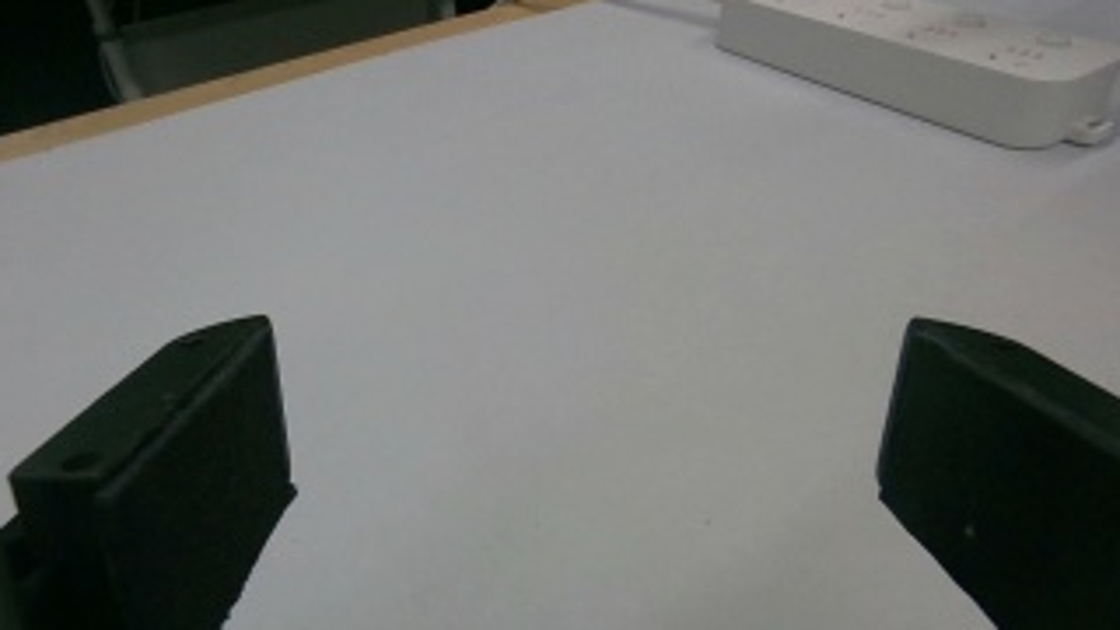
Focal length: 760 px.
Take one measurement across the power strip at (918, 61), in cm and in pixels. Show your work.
Real size ≈ 20.0 cm
Endpoints: (722, 15), (1103, 105)
Size in pixels = √((1103 - 722)² + (105 - 15)²) = 391 px
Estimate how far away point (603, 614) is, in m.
0.175
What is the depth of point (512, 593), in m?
0.181
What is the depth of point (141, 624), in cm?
7.0
